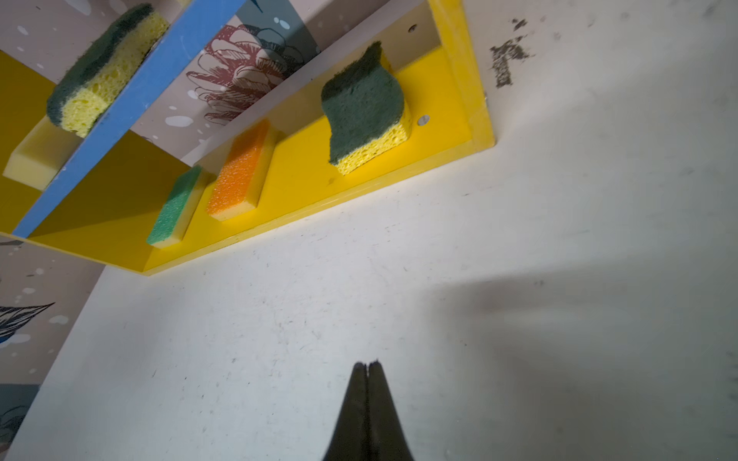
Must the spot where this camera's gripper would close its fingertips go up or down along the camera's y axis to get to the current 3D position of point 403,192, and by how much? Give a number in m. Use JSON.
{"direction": "up", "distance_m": 0.074}

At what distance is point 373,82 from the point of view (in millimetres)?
217

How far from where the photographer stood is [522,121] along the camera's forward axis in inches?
6.44

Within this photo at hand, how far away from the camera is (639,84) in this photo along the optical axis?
13.7 centimetres

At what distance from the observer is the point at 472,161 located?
17.2 centimetres

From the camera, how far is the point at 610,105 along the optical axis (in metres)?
0.140

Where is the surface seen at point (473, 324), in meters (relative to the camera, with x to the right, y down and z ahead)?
(0.054, 0.047, 0.133)

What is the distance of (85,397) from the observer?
1.145 feet

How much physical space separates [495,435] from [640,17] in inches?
8.95

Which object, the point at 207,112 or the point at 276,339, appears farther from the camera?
the point at 207,112

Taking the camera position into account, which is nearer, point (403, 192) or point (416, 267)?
point (416, 267)

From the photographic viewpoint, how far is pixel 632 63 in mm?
143

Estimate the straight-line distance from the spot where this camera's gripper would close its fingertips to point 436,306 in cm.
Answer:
6.6

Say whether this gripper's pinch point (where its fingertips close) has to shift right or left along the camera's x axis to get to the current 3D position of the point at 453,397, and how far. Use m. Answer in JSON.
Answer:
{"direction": "right", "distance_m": 0.042}

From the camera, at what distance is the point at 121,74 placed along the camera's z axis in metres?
0.191

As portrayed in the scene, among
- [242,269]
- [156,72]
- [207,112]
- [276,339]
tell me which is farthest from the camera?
[207,112]

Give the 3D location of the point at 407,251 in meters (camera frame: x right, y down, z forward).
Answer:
(0.026, 0.016, 0.171)

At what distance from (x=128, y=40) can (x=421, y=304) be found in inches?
11.62

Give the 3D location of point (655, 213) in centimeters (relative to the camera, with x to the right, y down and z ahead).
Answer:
(12.4, -0.5, 11.2)

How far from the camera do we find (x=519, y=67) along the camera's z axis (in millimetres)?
182

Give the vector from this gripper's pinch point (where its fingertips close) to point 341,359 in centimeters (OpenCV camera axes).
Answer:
(-1.6, 2.9, 7.1)

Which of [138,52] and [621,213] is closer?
[621,213]

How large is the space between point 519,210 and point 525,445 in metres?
0.101

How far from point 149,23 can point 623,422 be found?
0.390 m

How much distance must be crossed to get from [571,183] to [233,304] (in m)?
0.280

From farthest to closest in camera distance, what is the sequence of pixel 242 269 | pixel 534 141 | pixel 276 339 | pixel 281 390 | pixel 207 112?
pixel 207 112
pixel 242 269
pixel 276 339
pixel 281 390
pixel 534 141

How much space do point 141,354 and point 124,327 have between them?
0.330ft
